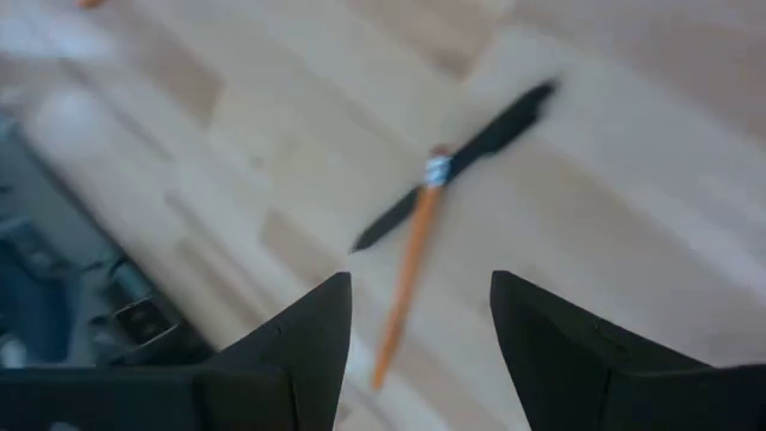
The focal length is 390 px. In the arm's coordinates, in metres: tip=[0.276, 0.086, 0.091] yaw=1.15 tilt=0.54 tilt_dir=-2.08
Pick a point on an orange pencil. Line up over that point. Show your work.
Orange pencil: pixel (437, 167)
Going straight down, the gripper lands at: (511, 200)
Error right in the image ~ -0.032 m
Error up in the image ~ 0.016 m
Image right, in the arm's axes = (cos(yaw), sin(yaw)) = (cos(1.15), sin(1.15)) = (0.408, 0.913)
Image up, in the arm's axes = (-sin(yaw), cos(yaw)) = (-0.913, 0.408)
Move = error right * image right + error up * image up = -0.032 * (0.408, 0.913) + 0.016 * (-0.913, 0.408) = (-0.028, -0.023) m
New position = tip + move = (0.276, 0.086) + (-0.028, -0.023) = (0.248, 0.063) m
Length of the move = sqrt((-0.028)**2 + (-0.023)**2) = 0.036 m
Already lined up (within 0.02 m)? 0.036 >= 0.02, so no
